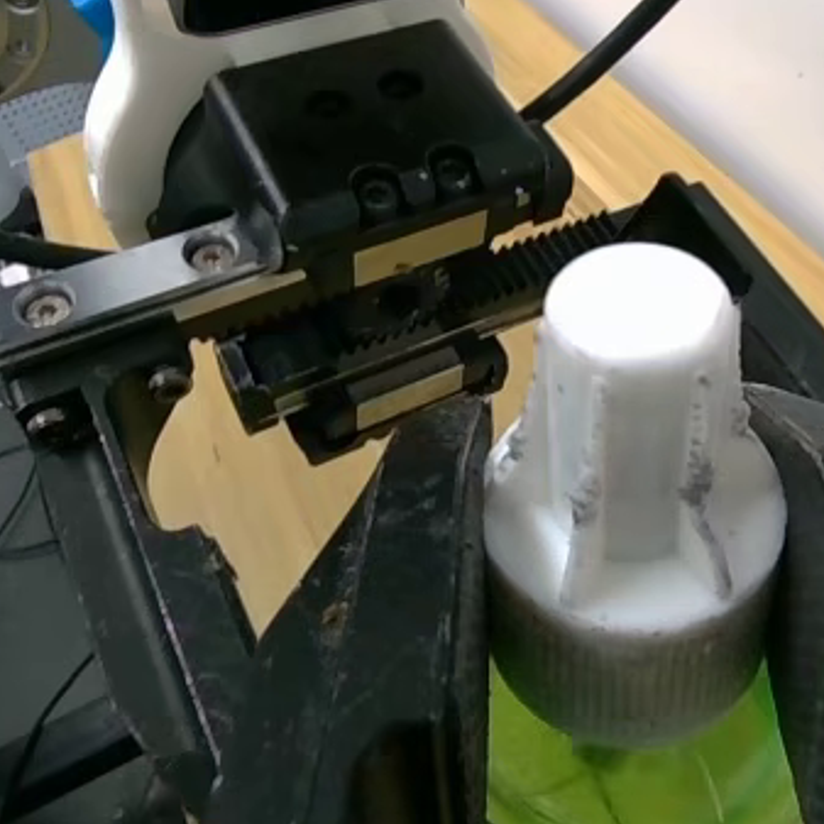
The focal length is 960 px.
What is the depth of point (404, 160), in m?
0.12
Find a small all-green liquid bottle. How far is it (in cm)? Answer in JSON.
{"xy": [634, 495], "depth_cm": 7.1}
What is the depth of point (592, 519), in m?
0.07
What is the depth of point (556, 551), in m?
0.07
